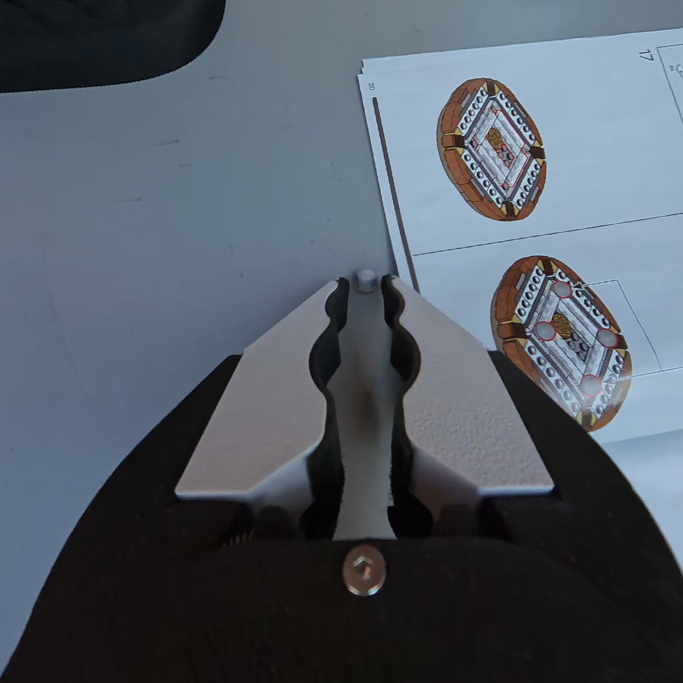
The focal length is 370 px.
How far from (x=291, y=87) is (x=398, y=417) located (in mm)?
169

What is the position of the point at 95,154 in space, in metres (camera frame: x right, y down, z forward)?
(-0.109, -0.085, 0.169)

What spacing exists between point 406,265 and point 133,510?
0.124 metres

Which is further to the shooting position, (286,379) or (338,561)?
(286,379)

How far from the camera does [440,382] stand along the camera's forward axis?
0.085 meters

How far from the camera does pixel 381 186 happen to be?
0.162 m

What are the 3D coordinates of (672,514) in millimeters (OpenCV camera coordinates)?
(133, 69, 142)

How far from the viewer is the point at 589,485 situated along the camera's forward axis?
63 millimetres

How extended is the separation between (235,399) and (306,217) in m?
0.104

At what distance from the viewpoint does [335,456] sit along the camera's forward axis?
8.0cm

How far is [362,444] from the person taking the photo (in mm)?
152

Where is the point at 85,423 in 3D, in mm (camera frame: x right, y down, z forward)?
(-99, 31, 158)

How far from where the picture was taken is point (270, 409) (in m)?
0.082

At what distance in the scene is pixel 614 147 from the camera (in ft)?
0.523

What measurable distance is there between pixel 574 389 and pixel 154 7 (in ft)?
0.770

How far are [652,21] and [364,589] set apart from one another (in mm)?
279

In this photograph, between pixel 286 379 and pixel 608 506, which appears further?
pixel 286 379

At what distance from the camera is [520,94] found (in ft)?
0.539

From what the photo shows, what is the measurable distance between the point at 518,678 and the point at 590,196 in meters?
0.182

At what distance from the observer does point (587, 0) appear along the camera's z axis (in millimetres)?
168
